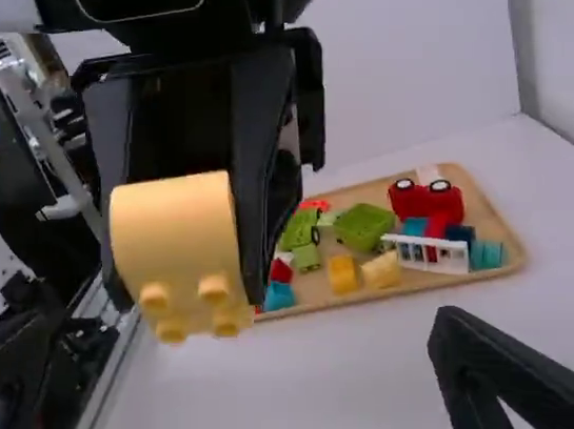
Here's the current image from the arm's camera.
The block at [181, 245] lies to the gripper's left.
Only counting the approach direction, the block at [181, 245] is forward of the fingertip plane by 1.7 centimetres.
